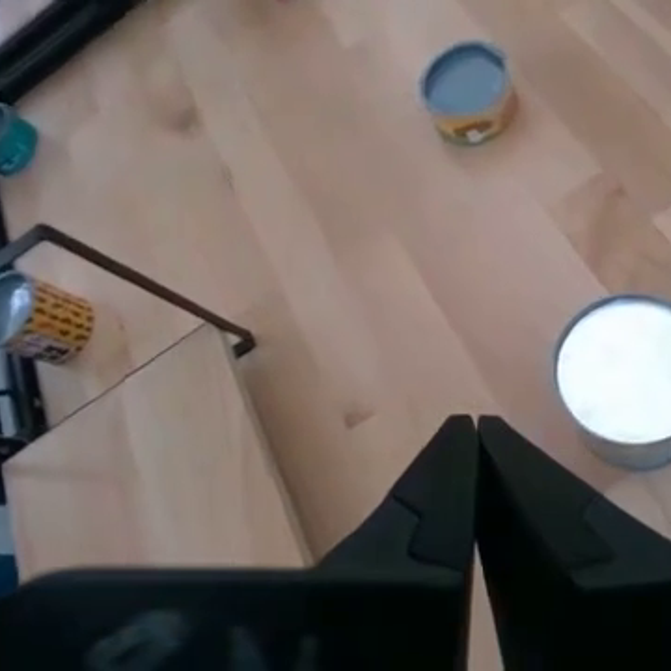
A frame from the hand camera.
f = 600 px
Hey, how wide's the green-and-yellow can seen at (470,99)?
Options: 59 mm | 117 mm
59 mm
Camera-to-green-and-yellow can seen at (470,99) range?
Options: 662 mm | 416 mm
416 mm
